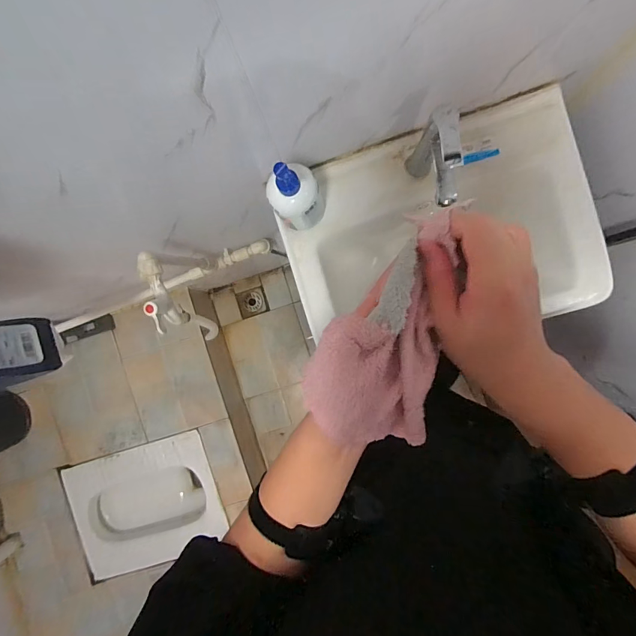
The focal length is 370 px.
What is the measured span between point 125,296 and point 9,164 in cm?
53.7

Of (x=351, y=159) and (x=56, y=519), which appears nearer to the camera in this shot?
(x=351, y=159)

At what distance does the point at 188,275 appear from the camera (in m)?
0.956

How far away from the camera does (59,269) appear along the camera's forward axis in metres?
0.758

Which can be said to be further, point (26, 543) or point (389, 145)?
point (26, 543)

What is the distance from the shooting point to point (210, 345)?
4.176 ft

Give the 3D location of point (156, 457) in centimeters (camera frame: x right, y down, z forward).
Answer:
(-57.5, 49.8, 132.7)

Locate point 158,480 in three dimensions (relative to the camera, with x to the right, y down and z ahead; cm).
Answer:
(-59.0, 60.3, 137.8)

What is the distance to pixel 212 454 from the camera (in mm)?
1255

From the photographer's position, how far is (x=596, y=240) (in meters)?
0.597

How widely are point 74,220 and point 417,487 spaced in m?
0.695

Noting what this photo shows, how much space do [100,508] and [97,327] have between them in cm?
65.6

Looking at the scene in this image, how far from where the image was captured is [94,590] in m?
1.332

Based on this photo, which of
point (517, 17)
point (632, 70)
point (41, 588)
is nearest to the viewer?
point (517, 17)

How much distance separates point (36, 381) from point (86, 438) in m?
0.268

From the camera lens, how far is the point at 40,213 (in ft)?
1.961

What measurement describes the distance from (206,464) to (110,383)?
0.430 metres

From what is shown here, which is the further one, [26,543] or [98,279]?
[26,543]

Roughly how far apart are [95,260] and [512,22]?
824 millimetres

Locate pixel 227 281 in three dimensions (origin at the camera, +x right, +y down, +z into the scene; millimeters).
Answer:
(-330, -133, 1358)

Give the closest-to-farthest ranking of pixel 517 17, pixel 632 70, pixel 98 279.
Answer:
pixel 517 17 → pixel 632 70 → pixel 98 279

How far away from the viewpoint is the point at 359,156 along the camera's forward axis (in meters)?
0.617

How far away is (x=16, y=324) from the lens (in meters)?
0.566
